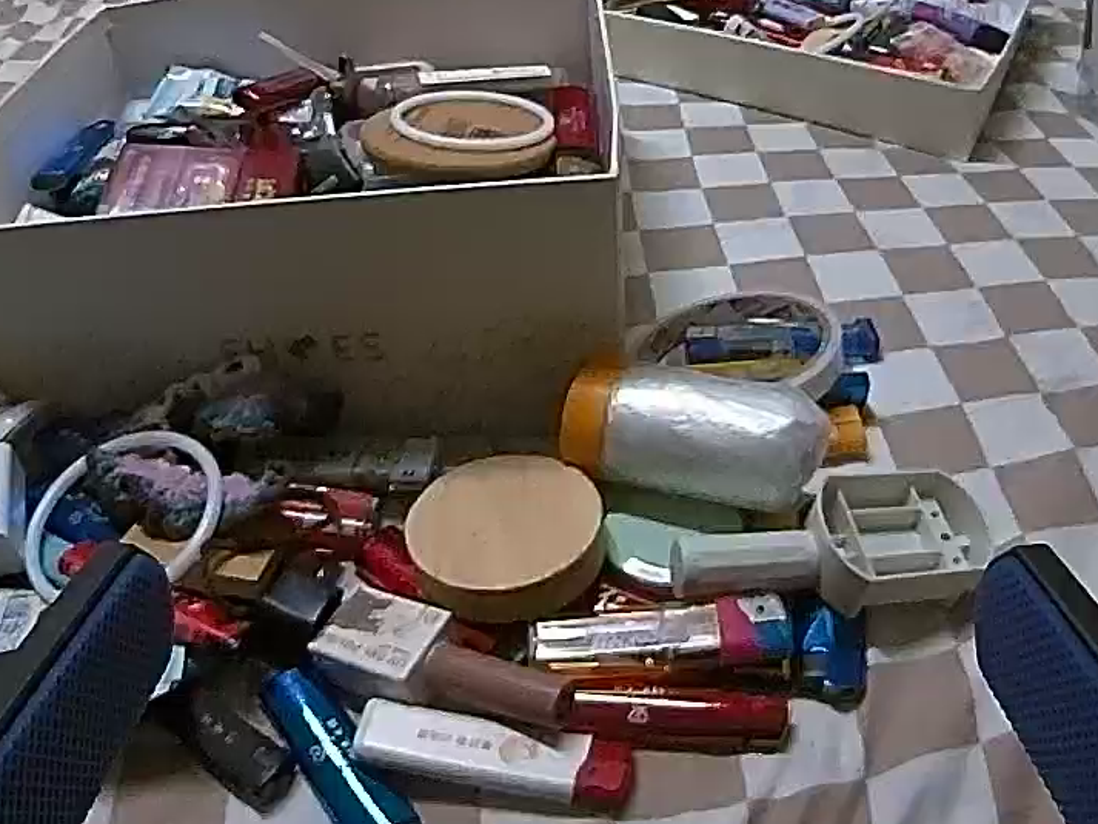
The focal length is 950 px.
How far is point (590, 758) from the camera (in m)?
0.251
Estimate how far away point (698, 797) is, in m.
0.246
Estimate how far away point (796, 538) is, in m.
0.293
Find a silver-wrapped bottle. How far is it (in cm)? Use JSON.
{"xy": [702, 438], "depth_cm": 30.9}
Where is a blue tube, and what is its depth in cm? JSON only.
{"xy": [348, 769], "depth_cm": 24.7}
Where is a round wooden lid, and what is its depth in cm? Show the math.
Location: (505, 538)
Opposite edges: (411, 561), (604, 516)
Apparent size = sqrt((604 - 411)^2 + (561 - 516)^2) = 198 px
True size ≈ 6.5 cm
Depth = focal length * true size / apparent size = 950 * 6.5 / 198 = 31.2 cm
